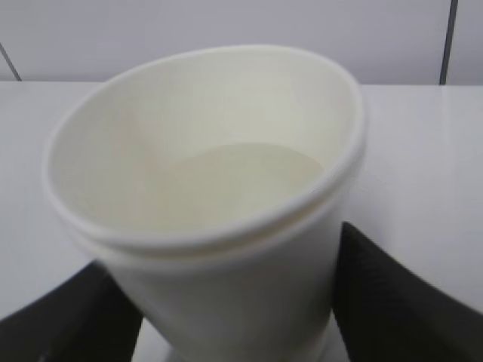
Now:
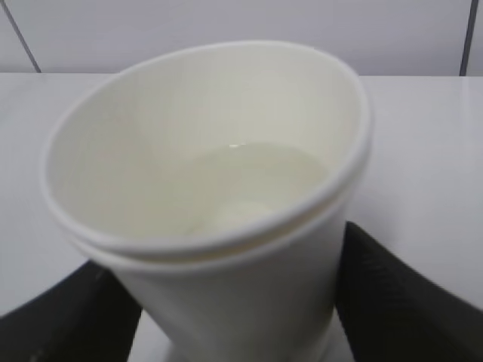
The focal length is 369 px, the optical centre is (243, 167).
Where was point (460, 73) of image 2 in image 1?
[440, 83]
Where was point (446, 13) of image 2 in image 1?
[425, 24]
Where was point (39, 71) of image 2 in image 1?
[19, 79]
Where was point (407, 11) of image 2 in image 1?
[387, 23]
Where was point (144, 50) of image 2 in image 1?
[127, 58]
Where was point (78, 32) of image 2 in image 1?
[60, 41]
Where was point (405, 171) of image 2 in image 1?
[387, 182]
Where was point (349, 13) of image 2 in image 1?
[331, 24]
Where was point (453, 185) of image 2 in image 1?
[433, 197]
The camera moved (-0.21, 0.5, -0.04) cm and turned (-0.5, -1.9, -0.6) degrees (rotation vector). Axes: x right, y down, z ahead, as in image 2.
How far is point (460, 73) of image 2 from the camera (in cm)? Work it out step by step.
Same point in image 1: (440, 83)
Lens distortion: small
Corrected for the turn = (440, 83) rotated by (0.5, 1.9, 0.6) degrees = (457, 80)
Disparity in y = 80 - 73 = 7 px, too small to triangulate
Depth ~ 25.1 cm
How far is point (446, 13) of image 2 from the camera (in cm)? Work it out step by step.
Same point in image 1: (425, 24)
Lens distortion: small
Corrected for the turn = (425, 24) rotated by (0.5, 1.9, 0.6) degrees = (443, 20)
Disparity in y = 20 - 13 = 7 px, too small to triangulate
Depth ~ 23.3 cm
